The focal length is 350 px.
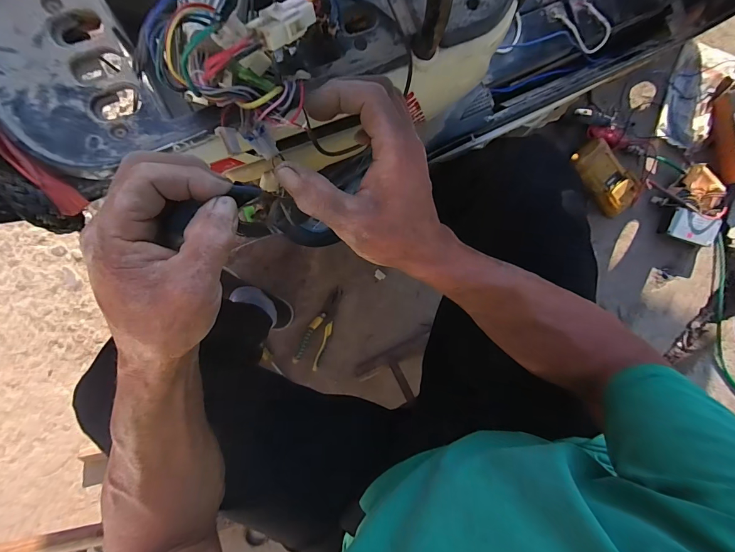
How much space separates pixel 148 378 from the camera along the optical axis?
0.218 metres

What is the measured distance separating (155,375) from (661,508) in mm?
317

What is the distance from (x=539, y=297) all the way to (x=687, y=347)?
3.351 ft

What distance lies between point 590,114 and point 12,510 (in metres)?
1.618

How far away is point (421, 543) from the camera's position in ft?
0.851

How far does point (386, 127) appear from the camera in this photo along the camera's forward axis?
0.219 metres

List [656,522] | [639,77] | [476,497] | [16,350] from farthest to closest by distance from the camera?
1. [639,77]
2. [16,350]
3. [476,497]
4. [656,522]

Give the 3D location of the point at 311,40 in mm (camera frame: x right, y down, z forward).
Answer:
(-49, -205, 305)

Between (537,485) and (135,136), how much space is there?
39.3 cm

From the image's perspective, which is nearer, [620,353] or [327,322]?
[620,353]

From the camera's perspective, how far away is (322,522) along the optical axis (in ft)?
1.979

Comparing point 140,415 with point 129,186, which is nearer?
point 129,186

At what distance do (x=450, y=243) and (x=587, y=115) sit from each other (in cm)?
80.7

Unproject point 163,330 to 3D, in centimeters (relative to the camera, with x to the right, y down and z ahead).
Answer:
(-11.5, 3.1, 19.8)

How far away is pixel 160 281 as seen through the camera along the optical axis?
19.1 centimetres

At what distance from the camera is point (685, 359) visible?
970 mm

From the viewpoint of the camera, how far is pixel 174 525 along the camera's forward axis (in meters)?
0.297

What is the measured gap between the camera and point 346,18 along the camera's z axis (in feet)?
0.990

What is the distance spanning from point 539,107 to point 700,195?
66.0 cm

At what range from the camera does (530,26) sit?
539 mm

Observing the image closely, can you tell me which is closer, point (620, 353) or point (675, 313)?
point (620, 353)

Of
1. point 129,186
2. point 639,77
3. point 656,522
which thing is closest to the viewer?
point 129,186

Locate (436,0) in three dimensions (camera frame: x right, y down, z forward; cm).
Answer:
(4.9, -19.8, 25.3)
